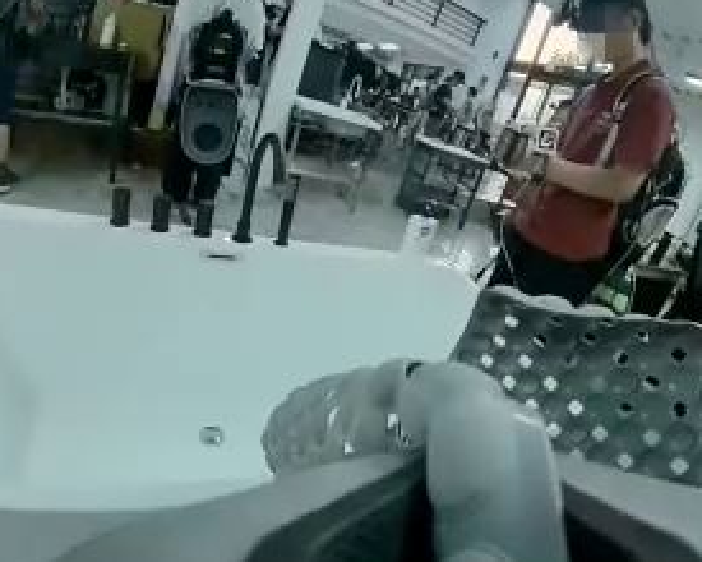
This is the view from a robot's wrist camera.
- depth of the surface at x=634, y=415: 18.8 centimetres
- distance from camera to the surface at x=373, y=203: 370.7 centimetres
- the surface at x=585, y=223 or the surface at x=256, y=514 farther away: the surface at x=585, y=223
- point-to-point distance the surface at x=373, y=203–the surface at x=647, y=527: 374.5 centimetres
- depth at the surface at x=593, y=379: 21.3 centimetres
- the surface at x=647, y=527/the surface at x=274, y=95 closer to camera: the surface at x=647, y=527
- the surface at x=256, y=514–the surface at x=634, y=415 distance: 22.4 centimetres
